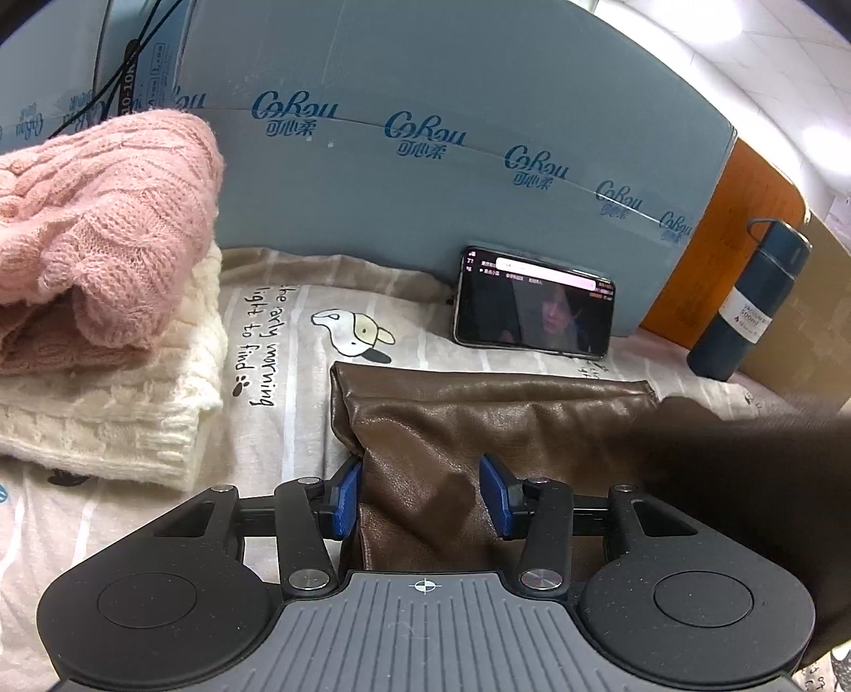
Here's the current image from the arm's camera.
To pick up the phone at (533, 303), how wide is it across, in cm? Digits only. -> 7.4
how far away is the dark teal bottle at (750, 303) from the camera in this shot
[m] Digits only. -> 0.343
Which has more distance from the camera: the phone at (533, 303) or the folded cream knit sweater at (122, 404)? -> phone
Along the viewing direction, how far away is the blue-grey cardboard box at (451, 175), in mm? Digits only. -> 255
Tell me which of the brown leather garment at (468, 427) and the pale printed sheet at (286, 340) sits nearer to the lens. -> brown leather garment
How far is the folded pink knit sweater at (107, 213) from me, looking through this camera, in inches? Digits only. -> 3.9
